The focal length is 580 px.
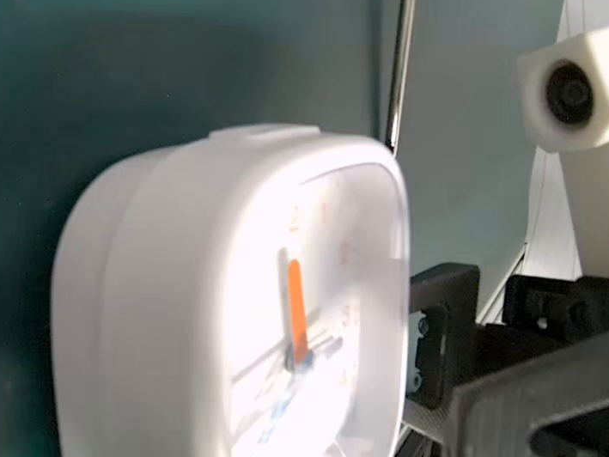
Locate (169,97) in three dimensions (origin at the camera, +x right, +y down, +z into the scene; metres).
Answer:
(-0.029, -0.025, 0.119)

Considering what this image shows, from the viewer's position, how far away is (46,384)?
0.345 feet

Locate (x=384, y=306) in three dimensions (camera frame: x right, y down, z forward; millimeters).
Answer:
(22, 21, 171)

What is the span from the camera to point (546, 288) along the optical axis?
0.673 feet

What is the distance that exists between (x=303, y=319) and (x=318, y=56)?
73mm

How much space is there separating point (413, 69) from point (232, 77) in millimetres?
128

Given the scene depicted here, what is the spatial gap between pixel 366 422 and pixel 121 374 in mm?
106

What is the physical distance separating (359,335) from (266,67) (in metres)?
0.08

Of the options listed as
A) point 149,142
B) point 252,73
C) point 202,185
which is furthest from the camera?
point 252,73

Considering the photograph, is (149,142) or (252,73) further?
(252,73)

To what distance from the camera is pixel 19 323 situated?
0.317ft

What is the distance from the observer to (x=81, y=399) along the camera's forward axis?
0.10 metres

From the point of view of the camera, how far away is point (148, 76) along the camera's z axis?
11.3 cm

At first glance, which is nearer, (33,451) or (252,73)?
(33,451)

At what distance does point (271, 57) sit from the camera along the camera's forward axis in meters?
0.15

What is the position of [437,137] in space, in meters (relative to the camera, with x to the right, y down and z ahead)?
(0.064, -0.042, 0.296)

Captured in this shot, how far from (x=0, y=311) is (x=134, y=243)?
27 millimetres

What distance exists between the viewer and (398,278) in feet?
0.55

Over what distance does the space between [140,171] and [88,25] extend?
0.082 ft

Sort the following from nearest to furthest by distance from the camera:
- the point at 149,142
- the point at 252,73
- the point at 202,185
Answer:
the point at 202,185 < the point at 149,142 < the point at 252,73

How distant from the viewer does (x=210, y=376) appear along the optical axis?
85 millimetres

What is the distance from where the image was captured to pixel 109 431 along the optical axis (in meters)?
0.09

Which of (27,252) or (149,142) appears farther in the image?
(149,142)
